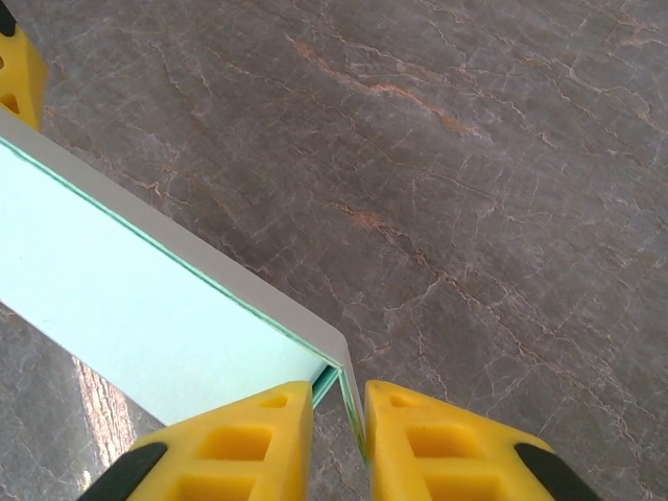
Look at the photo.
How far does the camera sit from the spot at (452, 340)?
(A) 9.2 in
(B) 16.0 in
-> A
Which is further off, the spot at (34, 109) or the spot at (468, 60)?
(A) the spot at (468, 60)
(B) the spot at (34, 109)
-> A
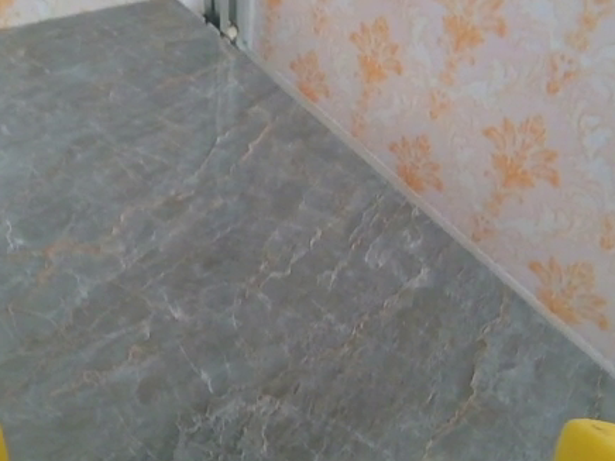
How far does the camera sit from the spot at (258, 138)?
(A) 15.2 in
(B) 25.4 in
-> A
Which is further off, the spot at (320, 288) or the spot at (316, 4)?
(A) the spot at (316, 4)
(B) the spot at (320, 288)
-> A
